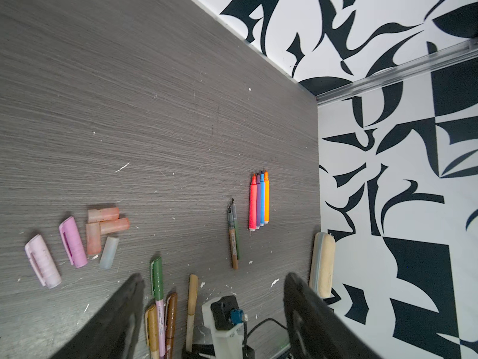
Could you tell me whether the mauve pen cap @ x=42, y=263 would fit into a gap 50 millimeters wide? True or false? Answer: true
Check which of the green cap @ x=157, y=263 and the mauve pen cap @ x=42, y=263 is farther from the camera. Answer: the green cap
how long the mauve pen cap @ x=42, y=263 is? Answer: 57 millimeters
